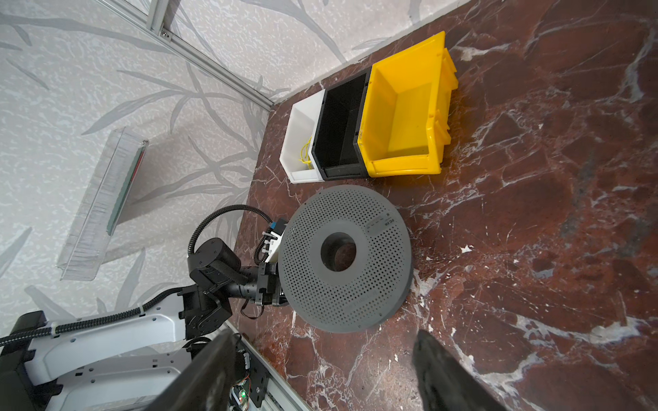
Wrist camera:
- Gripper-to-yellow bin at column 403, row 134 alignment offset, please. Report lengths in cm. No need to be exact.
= right by 15; up by 1
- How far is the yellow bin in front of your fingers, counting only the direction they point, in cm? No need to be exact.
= 37
